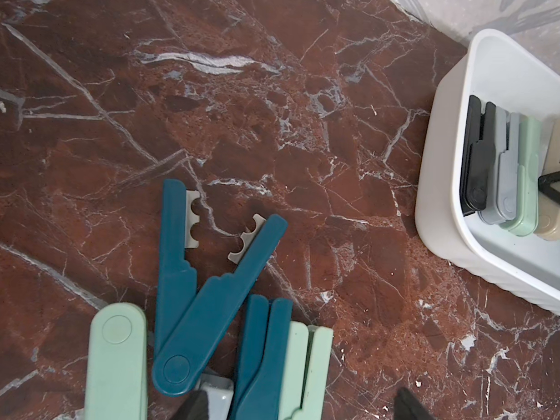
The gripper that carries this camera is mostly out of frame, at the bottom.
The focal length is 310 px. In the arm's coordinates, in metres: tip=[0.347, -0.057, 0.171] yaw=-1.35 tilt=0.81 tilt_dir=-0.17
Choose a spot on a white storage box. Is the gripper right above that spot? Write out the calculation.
White storage box: pixel (549, 288)
Where the gripper would land: (224, 355)
Offset right in the image ≈ 0.279 m
Offset up in the image ≈ 0.050 m
Image right, in the arm's axes = (cos(yaw), sin(yaw)) = (cos(-1.35), sin(-1.35)) = (0.219, -0.976)
Image up, in the arm's axes = (-sin(yaw), cos(yaw)) = (0.976, 0.219)
Move = offset right × image right + offset up × image up = 0.279 × (0.219, -0.976) + 0.050 × (0.976, 0.219) = (0.110, -0.261) m
Goal = tip + move = (0.347, -0.057) + (0.110, -0.261) = (0.457, -0.318) m
Distance to move = √(0.110² + (-0.261)²) = 0.283 m
Lined up (within 0.02 m)? 0.283 ≥ 0.02, so no
